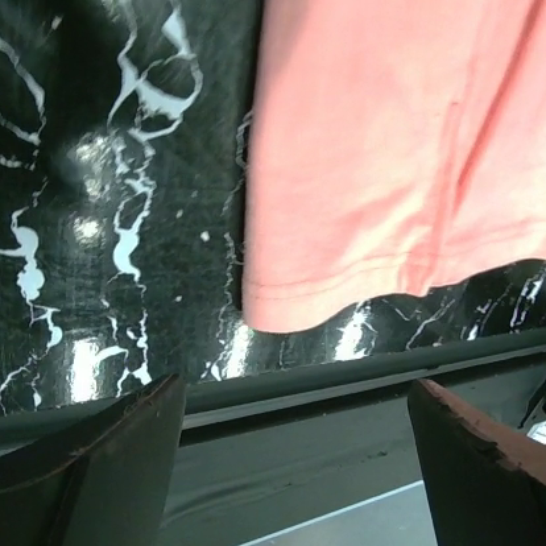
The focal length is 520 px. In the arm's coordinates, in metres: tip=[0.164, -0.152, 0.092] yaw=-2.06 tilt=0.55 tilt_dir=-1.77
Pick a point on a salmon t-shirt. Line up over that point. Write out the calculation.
Salmon t-shirt: at (434, 137)
Where the gripper would land: (191, 248)
Offset right in the image ~ 0.111 m
Offset up in the image ~ 0.027 m
Image right, in the arm's axes = (cos(yaw), sin(yaw)) = (cos(-2.06), sin(-2.06)) = (-0.470, -0.883)
Image up, in the arm's axes = (-sin(yaw), cos(yaw)) = (0.883, -0.470)
Move = offset right * image right + offset up * image up = 0.111 * (-0.470, -0.883) + 0.027 * (0.883, -0.470) = (-0.028, -0.111) m
Target = tip + move = (0.164, -0.152) + (-0.028, -0.111) = (0.136, -0.263) m
Length of the move = sqrt((-0.028)**2 + (-0.111)**2) = 0.114 m
Lined up before moving (within 0.02 m)? 0.114 >= 0.02, so no
